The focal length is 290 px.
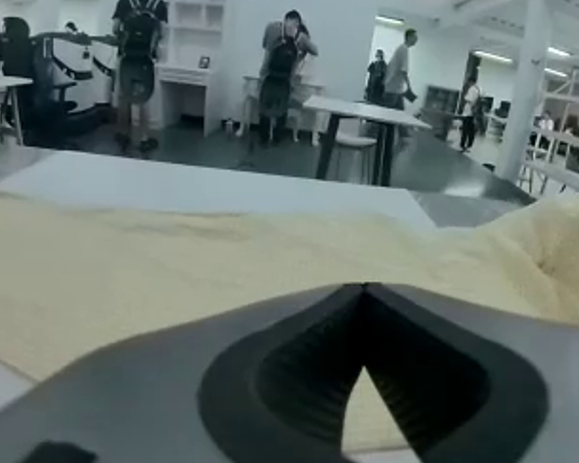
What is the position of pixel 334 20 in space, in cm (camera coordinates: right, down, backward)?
(47.0, -264.9, -295.8)

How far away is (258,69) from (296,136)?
40.04 inches

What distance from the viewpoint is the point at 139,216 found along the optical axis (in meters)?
0.372

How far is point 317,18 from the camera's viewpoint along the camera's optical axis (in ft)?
9.713

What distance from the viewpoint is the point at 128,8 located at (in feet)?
7.072

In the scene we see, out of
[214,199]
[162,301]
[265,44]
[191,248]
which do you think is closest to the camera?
[162,301]

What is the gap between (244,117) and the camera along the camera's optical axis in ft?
11.283

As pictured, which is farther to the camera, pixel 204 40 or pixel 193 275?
pixel 204 40

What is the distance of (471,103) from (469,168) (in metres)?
2.448

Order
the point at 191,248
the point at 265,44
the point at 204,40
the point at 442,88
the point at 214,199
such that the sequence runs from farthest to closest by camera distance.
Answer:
1. the point at 442,88
2. the point at 204,40
3. the point at 265,44
4. the point at 214,199
5. the point at 191,248

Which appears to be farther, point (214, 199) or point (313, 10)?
point (313, 10)

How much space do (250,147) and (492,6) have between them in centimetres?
400.5

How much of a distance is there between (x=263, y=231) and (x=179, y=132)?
3421 millimetres

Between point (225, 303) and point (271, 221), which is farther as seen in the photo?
point (271, 221)

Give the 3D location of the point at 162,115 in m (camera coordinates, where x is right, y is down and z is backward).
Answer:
(-1.624, -1.333, -3.352)

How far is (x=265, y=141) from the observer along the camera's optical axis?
11.050 ft

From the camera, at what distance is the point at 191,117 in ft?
12.579

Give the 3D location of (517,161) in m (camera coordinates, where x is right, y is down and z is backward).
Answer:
(2.706, -0.692, -2.707)

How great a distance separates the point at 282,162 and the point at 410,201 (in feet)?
8.001

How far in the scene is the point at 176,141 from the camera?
3041mm

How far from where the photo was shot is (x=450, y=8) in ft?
11.890

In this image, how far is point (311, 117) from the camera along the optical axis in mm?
3441

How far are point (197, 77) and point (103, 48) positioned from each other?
1.278 metres
